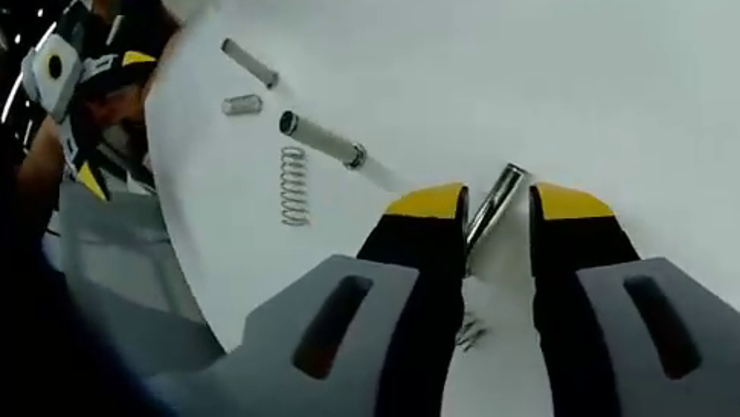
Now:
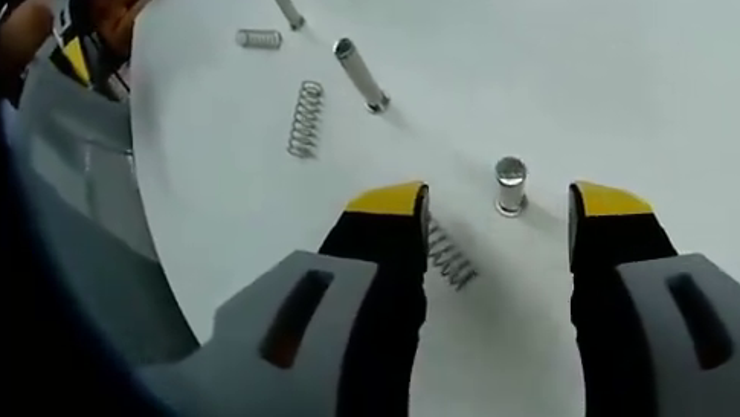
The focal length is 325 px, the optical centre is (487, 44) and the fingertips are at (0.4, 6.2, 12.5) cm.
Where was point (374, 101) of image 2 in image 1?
[349, 158]
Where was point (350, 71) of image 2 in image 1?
[304, 141]
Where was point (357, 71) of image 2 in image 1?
[317, 136]
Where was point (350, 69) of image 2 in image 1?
[306, 138]
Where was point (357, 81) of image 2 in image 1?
[322, 146]
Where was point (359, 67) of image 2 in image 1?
[317, 133]
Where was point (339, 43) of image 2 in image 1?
[282, 118]
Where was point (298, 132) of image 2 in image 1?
[288, 200]
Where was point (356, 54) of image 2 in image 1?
[305, 123]
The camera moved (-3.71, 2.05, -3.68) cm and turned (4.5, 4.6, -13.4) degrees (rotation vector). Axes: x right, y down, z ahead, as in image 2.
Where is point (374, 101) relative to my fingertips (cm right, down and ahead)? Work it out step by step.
In image 1: (349, 158)
Lens distortion: too large to triangulate
Depth ≈ 18.9 cm
Right of the camera ≈ -6.9 cm
Down from the camera ≈ 3.5 cm
Offset = (right, down, depth) − fingertips = (-6.9, 3.5, 18.9) − (0.4, 6.2, 12.5) = (-7.3, -2.7, 6.4) cm
If I closed now, would that point be between the fingertips? no
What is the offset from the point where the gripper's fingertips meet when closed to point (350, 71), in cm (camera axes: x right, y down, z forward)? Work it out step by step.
In image 1: (304, 141)
Lens distortion: too large to triangulate
Depth ≈ 16.4 cm
Right of the camera ≈ -7.4 cm
Down from the camera ≈ 1.4 cm
Offset = (right, down, depth) − fingertips = (-7.4, 1.4, 16.4) − (0.4, 6.2, 12.5) = (-7.8, -4.8, 3.9) cm
If I closed now, would that point be between the fingertips? no
